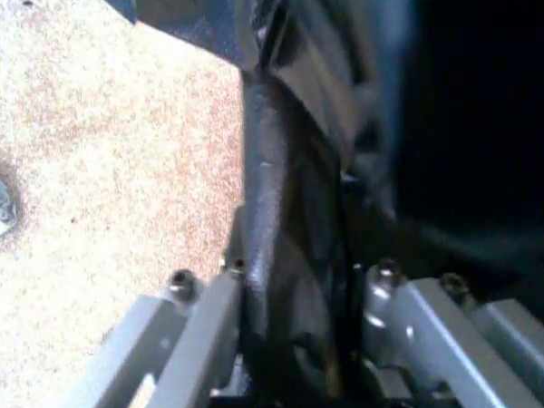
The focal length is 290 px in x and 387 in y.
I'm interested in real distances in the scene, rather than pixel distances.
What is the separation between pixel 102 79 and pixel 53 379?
0.792 feet

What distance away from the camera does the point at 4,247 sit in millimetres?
297

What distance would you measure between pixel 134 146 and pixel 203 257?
4.77 inches

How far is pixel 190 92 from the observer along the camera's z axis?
1.134 feet

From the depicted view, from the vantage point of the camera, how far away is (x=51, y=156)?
1.029 ft

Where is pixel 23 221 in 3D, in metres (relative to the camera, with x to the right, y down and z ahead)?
(-0.258, 0.014, 0.302)

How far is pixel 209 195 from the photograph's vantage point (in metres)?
0.336

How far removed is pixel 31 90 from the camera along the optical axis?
1.039ft

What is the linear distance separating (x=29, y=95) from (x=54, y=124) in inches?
1.40

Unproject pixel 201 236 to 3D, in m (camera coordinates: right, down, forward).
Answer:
(-0.078, 0.027, 0.330)

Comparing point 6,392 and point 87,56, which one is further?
point 87,56

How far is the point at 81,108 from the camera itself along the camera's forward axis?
0.324m

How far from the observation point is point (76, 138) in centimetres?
32.0

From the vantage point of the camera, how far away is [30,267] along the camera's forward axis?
11.76 inches

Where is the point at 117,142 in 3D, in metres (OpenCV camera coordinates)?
(-0.172, -0.051, 0.326)

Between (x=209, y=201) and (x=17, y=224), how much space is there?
0.643ft

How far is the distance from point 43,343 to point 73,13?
0.271 metres

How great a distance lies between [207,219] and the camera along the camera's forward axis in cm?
33.2

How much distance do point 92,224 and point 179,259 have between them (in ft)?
0.315
